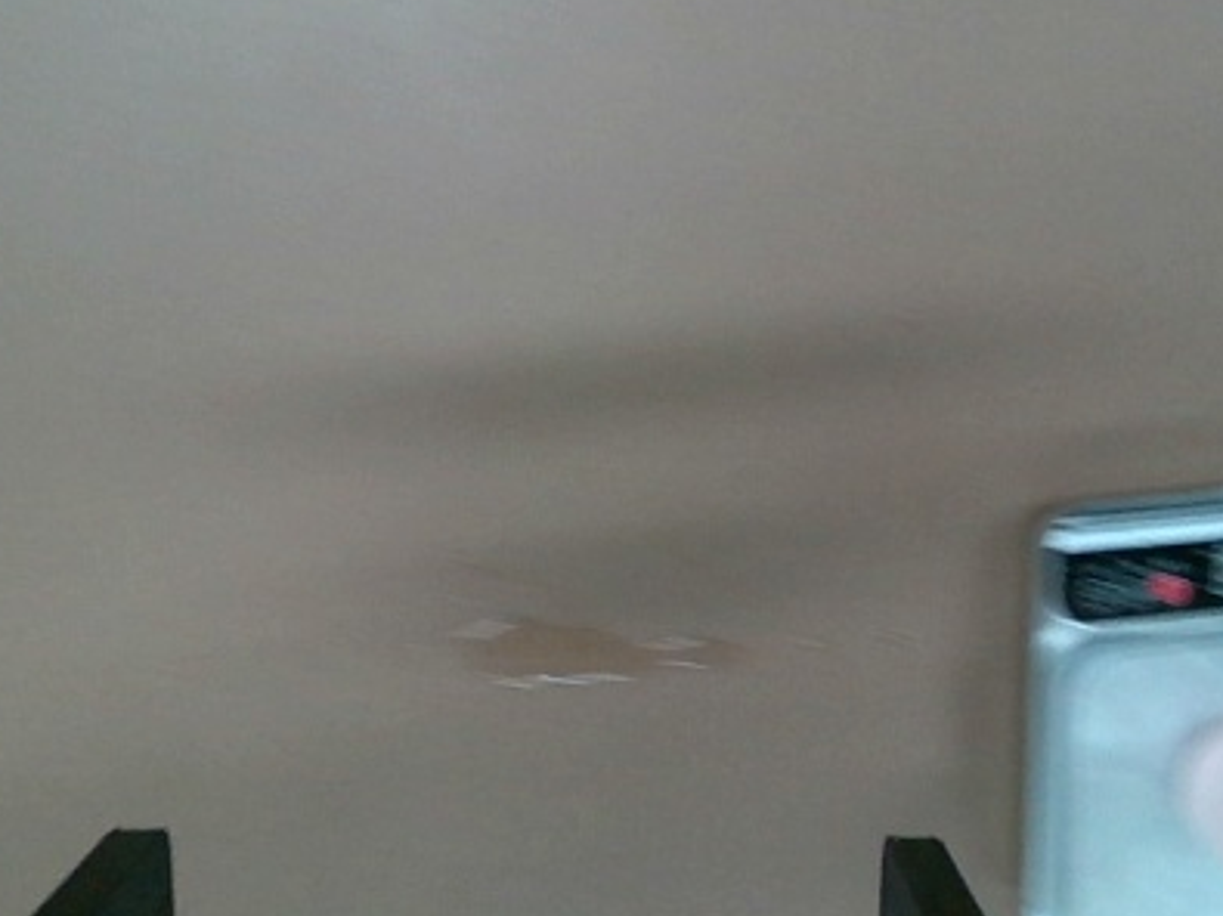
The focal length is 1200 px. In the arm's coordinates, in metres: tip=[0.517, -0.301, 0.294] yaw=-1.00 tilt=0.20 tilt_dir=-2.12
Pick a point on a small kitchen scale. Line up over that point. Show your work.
Small kitchen scale: pixel (1199, 611)
Spot straight below the gripper: (509, 366)
Gap right in the image ~ 0.271 m
Gap up in the image ~ -0.107 m
Image right, in the arm's axes = (cos(yaw), sin(yaw)) = (cos(-1.00), sin(-1.00)) = (0.540, -0.841)
Image up, in the arm's axes = (-sin(yaw), cos(yaw)) = (0.841, 0.540)
Move = gap right * image right + gap up * image up = 0.271 * (0.540, -0.841) + (-0.107) * (0.841, 0.540) = (0.056, -0.286) m
Target = tip + move = (0.517, -0.301) + (0.056, -0.286) = (0.573, -0.587) m
Distance to move = sqrt(0.056**2 + (-0.286)**2) = 0.291 m
Lined up before moving (within 0.02 m)? 0.291 >= 0.02, so no
